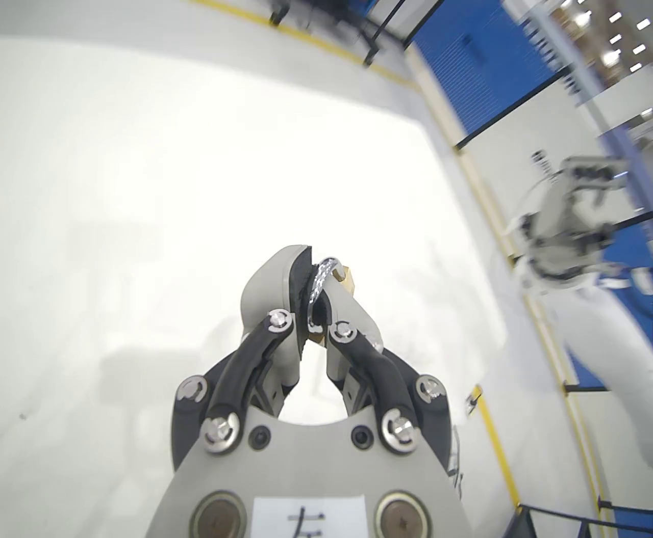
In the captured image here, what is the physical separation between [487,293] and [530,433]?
7.993ft

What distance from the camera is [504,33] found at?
2.06m

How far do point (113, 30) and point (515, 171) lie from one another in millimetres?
3242

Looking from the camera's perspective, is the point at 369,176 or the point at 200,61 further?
the point at 200,61

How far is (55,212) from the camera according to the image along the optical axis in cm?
18.3

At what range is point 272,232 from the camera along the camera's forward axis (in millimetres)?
293

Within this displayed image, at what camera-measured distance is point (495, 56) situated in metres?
2.18

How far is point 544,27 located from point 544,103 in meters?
0.69

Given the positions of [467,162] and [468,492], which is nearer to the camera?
[468,492]

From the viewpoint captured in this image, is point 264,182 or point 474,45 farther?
point 474,45

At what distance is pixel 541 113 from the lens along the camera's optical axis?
2.06 m

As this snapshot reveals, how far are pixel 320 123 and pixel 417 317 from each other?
0.36 meters

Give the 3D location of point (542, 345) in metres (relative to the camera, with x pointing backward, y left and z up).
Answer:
(-2.612, -2.539, -0.856)

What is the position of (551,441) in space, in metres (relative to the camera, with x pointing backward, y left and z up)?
(-2.171, -2.300, -1.695)

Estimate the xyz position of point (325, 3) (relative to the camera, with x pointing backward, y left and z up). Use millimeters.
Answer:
(-1838, -62, 2171)

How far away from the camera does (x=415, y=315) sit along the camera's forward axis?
1.309ft

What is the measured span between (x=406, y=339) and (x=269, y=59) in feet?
6.09

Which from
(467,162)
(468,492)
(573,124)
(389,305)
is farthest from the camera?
(467,162)

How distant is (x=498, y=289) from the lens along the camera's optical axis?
2.31 m

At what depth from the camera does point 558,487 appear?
2.07 meters

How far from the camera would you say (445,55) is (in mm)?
2515

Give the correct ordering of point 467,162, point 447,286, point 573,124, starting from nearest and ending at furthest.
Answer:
point 447,286
point 573,124
point 467,162

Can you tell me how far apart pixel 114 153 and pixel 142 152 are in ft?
0.08
